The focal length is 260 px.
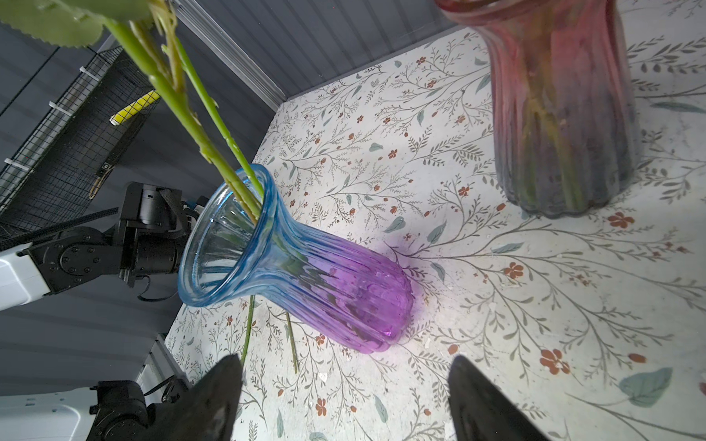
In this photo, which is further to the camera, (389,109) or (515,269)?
(389,109)

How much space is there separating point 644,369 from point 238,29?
3.018ft

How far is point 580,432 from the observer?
0.647 feet

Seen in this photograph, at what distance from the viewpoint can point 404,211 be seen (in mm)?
373

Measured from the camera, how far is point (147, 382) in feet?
1.969

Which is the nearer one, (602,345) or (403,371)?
(602,345)

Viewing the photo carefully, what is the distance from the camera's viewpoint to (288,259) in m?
0.181

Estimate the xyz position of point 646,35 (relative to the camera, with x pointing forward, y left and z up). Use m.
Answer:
(0.285, -0.304, 0.180)

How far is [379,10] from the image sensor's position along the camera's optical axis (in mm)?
533

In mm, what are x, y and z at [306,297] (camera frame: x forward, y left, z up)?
(211, 38, -58)

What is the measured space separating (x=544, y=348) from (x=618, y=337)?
48 millimetres

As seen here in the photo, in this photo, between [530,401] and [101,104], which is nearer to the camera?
[530,401]

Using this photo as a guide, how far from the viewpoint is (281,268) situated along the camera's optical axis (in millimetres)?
179

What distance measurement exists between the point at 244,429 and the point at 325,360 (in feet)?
0.545

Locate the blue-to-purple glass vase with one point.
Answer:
(307, 271)

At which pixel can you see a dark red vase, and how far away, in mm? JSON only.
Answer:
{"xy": [560, 112], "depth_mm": 174}

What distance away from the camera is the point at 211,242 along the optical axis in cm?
21.1

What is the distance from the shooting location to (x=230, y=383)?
86 mm

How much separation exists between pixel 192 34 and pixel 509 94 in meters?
0.836
